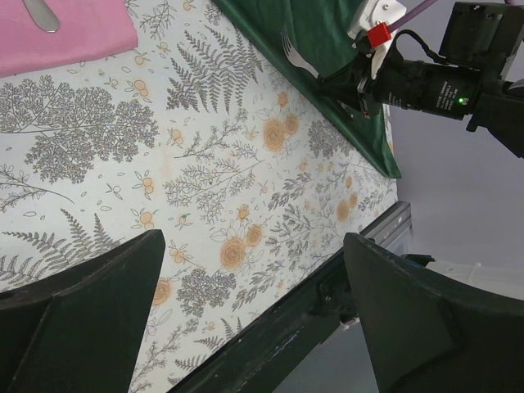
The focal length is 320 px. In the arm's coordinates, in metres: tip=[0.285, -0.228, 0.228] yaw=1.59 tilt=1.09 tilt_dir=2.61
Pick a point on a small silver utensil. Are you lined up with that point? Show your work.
Small silver utensil: pixel (44, 18)
Where the gripper would land if lowered straight down: (96, 215)
Gap right in the picture ~ -0.042 m
Gap up in the picture ~ 0.162 m
Picture right, in the arm's axes = (cos(yaw), sin(yaw)) = (cos(1.59), sin(1.59)) = (-0.019, 1.000)
Picture up, in the arm's axes = (-sin(yaw), cos(yaw)) = (-1.000, -0.019)
Move = gap right * picture right + gap up * picture up = -0.042 * (-0.019, 1.000) + 0.162 * (-1.000, -0.019) = (-0.161, -0.045) m
Goal = tip + move = (0.285, -0.228) + (-0.161, -0.045) = (0.124, -0.273) m
Distance to move = sqrt((-0.161)**2 + (-0.045)**2) = 0.167 m
Lined up (within 0.02 m)? 0.167 >= 0.02, so no
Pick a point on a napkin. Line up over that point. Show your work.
Napkin: pixel (97, 29)
Where the gripper would land if lowered straight down: (96, 215)
Gap right in the picture ~ -0.005 m
Gap up in the picture ~ 0.164 m
Picture right, in the arm's axes = (cos(yaw), sin(yaw)) = (cos(1.59), sin(1.59)) = (-0.019, 1.000)
Picture up, in the arm's axes = (-sin(yaw), cos(yaw)) = (-1.000, -0.019)
Move = gap right * picture right + gap up * picture up = -0.005 * (-0.019, 1.000) + 0.164 * (-1.000, -0.019) = (-0.164, -0.008) m
Goal = tip + move = (0.285, -0.228) + (-0.164, -0.008) = (0.121, -0.236) m
Distance to move = sqrt((-0.164)**2 + (-0.008)**2) = 0.164 m
Already lined up (within 0.02 m)? 0.164 >= 0.02, so no
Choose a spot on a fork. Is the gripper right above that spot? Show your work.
Fork: pixel (293, 56)
Where the gripper would land if lowered straight down: (96, 215)
Gap right in the picture ~ 0.262 m
Gap up in the picture ~ 0.217 m
Picture right, in the arm's axes = (cos(yaw), sin(yaw)) = (cos(1.59), sin(1.59)) = (-0.019, 1.000)
Picture up, in the arm's axes = (-sin(yaw), cos(yaw)) = (-1.000, -0.019)
Move = gap right * picture right + gap up * picture up = 0.262 * (-0.019, 1.000) + 0.217 * (-1.000, -0.019) = (-0.222, 0.258) m
Goal = tip + move = (0.285, -0.228) + (-0.222, 0.258) = (0.063, 0.030) m
Distance to move = sqrt((-0.222)**2 + 0.258**2) = 0.340 m
Lined up (within 0.02 m)? 0.340 >= 0.02, so no
